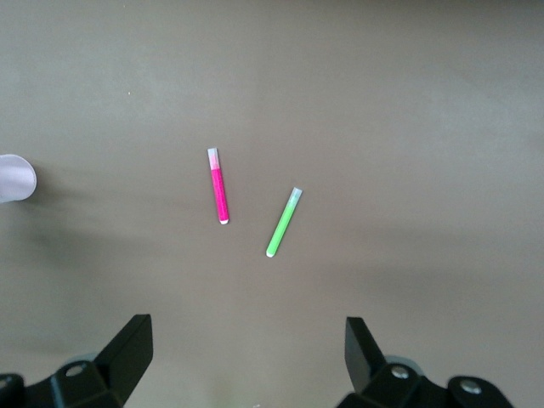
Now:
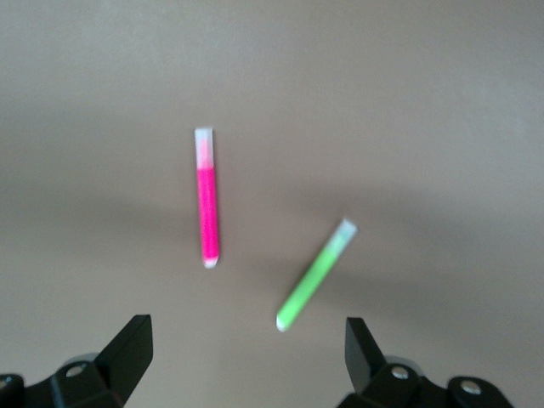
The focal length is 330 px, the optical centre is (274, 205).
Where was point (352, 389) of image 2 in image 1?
[319, 294]
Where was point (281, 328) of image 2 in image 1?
[270, 256]
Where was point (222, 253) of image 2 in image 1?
[230, 217]
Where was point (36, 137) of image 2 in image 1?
[123, 165]
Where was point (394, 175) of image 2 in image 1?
[317, 159]
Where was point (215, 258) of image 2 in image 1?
[226, 219]
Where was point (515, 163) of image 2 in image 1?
[380, 144]
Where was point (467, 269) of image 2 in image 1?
[369, 207]
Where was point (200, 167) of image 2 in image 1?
[212, 169]
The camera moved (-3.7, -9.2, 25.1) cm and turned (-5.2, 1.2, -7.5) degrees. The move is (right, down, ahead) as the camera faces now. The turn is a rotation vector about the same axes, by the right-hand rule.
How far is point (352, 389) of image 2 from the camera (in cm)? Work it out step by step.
Same point in image 1: (319, 294)
Lens distortion: small
With the camera's turn undone = (319, 294) rotated by (5.2, -1.2, 7.5) degrees = (301, 267)
Shift in y = 267 - 389 = -122 px
Pixels from centre = 267 - 205 = 62 px
Depth = (focal length × move down - pixels from centre × move ahead) / shift = (330 × (-9.2) - 62 × 25.1) / (-122) = (-3036 - 1556.2) / (-122) = -4592.2 / (-122) = 37.6 cm
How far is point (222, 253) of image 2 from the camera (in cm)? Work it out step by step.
Same point in image 1: (230, 217)
Lens distortion: small
With the camera's turn undone = (230, 217) rotated by (5.2, -1.2, 7.5) degrees = (224, 181)
Shift in y = 181 - 253 = -72 px
Pixels from centre = 181 - 205 = -24 px
Depth = (focal length × move down - pixels from centre × move ahead) / shift = (330 × (-9.2) - (-24) × 25.1) / (-72) = (-3036 - (-602.4)) / (-72) = -2433.6 / (-72) = 33.8 cm
